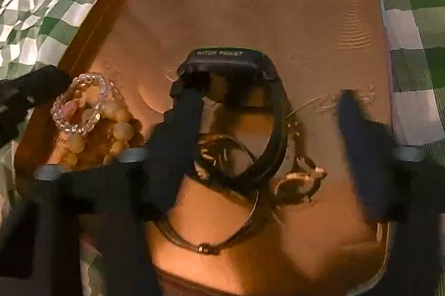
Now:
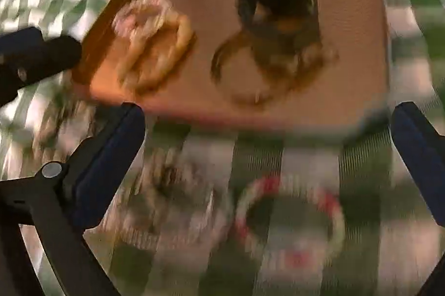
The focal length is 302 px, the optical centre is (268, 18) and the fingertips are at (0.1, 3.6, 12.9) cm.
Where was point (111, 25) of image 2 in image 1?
[51, 115]
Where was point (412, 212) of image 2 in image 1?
out of view
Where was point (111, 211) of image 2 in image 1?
out of view
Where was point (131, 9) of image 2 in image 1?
[71, 92]
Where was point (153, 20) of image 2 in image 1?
[90, 113]
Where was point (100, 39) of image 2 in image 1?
[41, 131]
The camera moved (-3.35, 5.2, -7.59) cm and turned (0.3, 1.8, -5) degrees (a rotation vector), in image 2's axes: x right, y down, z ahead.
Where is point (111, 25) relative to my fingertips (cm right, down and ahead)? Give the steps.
Same point in image 1: (51, 115)
Lens distortion: too large to triangulate
Depth ≈ 26.0 cm
Right of the camera ≈ -14.9 cm
Down from the camera ≈ 0.7 cm
Offset = (right, down, depth) - fingertips = (-14.9, 0.7, 26.0) - (0.1, 3.6, 12.9) = (-15.0, -2.9, 13.1) cm
Between the fingers? no
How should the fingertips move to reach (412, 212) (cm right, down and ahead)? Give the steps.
Same point in image 1: out of view, so can't triangulate
Depth ≈ 11.3 cm
Right of the camera ≈ 7.1 cm
Down from the camera ≈ 9.6 cm
Offset = (right, down, depth) - fingertips = (7.1, 9.6, 11.3) - (0.1, 3.6, 12.9) = (7.0, 6.0, -1.6) cm
Between the fingers? no
